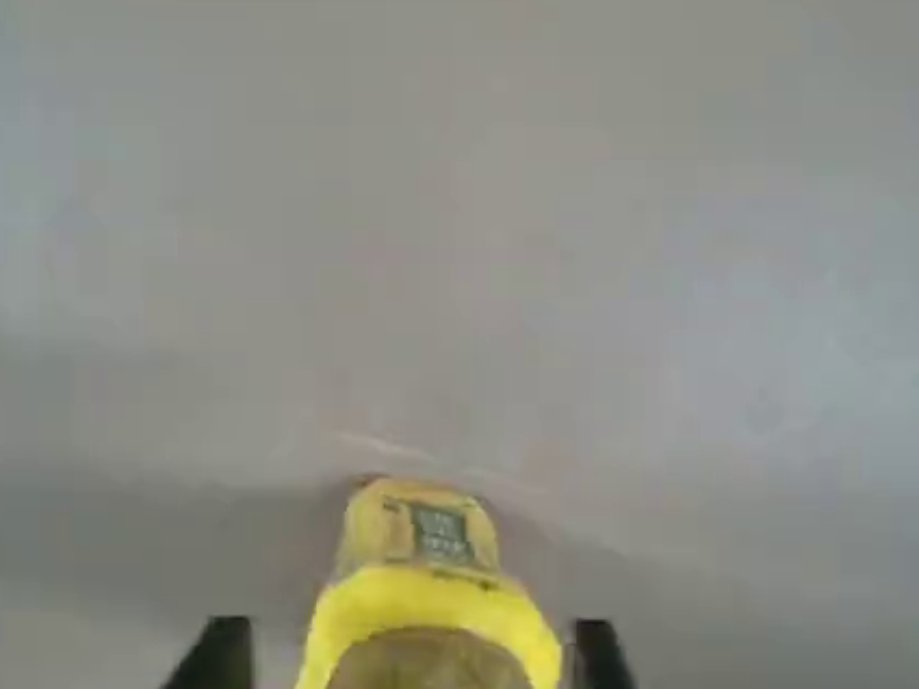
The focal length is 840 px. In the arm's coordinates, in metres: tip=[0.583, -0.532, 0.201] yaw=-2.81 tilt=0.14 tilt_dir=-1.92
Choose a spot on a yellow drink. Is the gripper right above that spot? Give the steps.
Yellow drink: pixel (421, 638)
Spot straight below the gripper: (413, 632)
Error right in the image ≈ 0.002 m
Error up in the image ≈ -0.002 m
Image right, in the arm's axes = (cos(yaw), sin(yaw)) = (cos(-2.81), sin(-2.81)) = (-0.946, -0.326)
Image up, in the arm's axes = (-sin(yaw), cos(yaw)) = (0.326, -0.946)
Move = error right × image right + error up × image up = 0.002 × (-0.946, -0.326) + (-0.002) × (0.326, -0.946) = (-0.003, 0.001) m
Target = tip + move = (0.583, -0.532) + (-0.003, 0.001) = (0.580, -0.531) m
Distance to move = √((-0.003)² + 0.001²) = 0.003 m
Lined up (within 0.02 m)? 0.003 < 0.02, so yes
